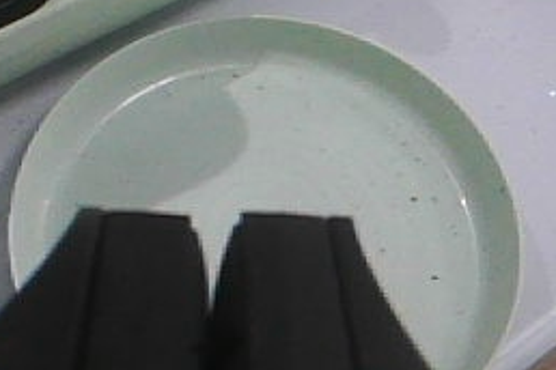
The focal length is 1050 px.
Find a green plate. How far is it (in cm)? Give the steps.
Pixel: (212, 119)
Endpoints: (45, 121), (518, 244)
Apparent span = √((518 - 45)² + (244 - 121)²) = 489 px
Physical span ≈ 18.1 cm
Depth = focal length × physical span / apparent span = 1050 × 18.1 / 489 = 38.9 cm
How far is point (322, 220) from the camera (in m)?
0.110
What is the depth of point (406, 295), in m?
0.380
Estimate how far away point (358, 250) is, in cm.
10.8
